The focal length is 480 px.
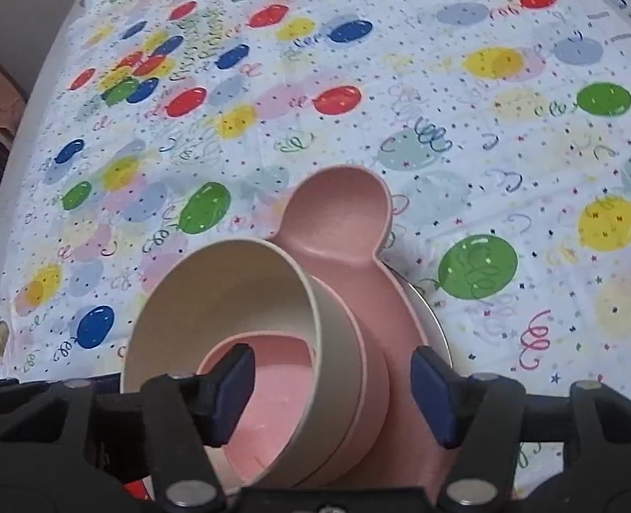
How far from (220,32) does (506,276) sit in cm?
45.7

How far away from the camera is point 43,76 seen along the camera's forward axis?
0.72 m

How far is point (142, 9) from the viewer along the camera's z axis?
68.6 centimetres

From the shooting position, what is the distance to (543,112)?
331 millimetres

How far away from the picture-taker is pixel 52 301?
1.375 feet

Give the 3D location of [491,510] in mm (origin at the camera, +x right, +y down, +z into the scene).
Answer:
(23, 33, 53)

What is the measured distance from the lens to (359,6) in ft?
1.56

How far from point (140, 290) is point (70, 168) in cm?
24.3

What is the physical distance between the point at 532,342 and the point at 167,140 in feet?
1.28

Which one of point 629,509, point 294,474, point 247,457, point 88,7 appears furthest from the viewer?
point 88,7

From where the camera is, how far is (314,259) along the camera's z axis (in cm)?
28.5

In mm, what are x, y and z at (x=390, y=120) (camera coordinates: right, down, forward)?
(61, -112, 378)

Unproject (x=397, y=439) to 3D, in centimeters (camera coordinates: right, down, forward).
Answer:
(4.0, 9.1, 22.2)

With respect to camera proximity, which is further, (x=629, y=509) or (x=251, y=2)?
(x=251, y=2)

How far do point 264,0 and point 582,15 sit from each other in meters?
0.38

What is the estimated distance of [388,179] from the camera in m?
0.35

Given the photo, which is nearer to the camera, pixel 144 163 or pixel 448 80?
pixel 448 80

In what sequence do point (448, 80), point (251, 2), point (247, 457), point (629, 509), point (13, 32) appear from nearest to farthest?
point (629, 509) → point (247, 457) → point (448, 80) → point (251, 2) → point (13, 32)

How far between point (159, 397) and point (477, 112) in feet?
1.12

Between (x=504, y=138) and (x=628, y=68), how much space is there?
0.469 feet

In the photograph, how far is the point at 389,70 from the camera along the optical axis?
1.334 feet

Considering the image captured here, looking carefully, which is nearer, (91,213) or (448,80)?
(448,80)

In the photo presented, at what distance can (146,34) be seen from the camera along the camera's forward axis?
0.62m
